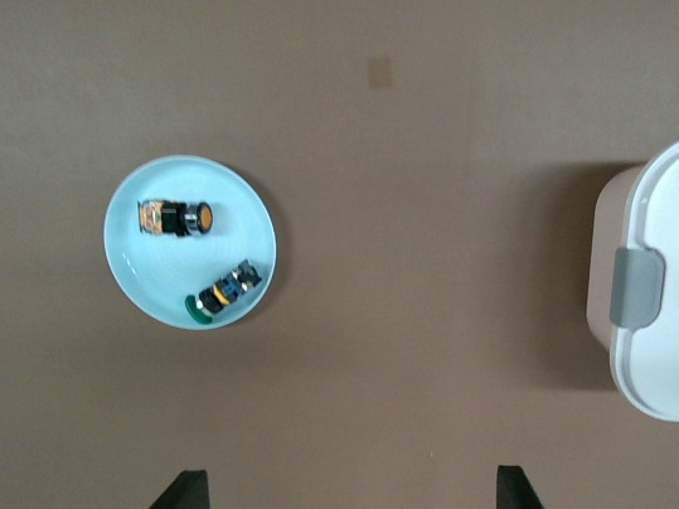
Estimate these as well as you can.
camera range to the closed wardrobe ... Not in this picture
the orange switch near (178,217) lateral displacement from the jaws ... Left 20.3 cm
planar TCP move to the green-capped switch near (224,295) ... Left 16.0 cm / up 2.9 cm
